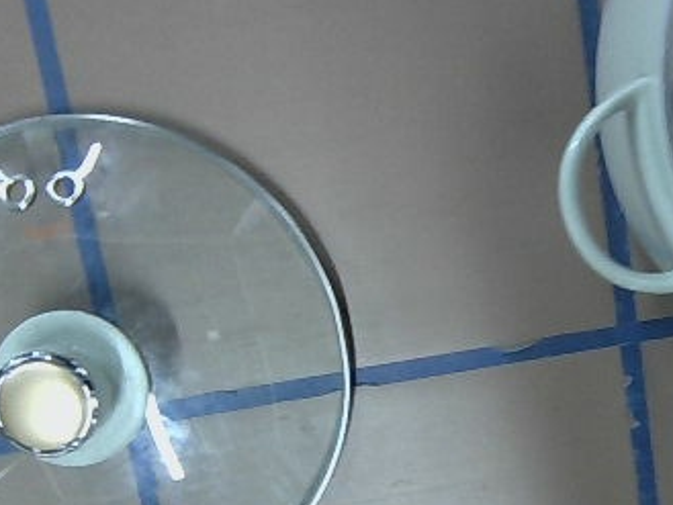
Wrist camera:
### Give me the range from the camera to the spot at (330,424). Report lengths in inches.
That's 18.0 inches.

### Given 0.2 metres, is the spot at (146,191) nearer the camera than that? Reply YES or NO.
NO

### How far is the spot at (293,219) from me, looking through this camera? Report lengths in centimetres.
It's roughly 44.4 centimetres from the lens.

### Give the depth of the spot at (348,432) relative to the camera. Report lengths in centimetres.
It's about 45.8 centimetres away.

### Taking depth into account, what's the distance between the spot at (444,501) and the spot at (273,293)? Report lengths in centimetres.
Around 13.0 centimetres, point to point.

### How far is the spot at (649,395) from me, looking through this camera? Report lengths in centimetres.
It's 43.7 centimetres away.

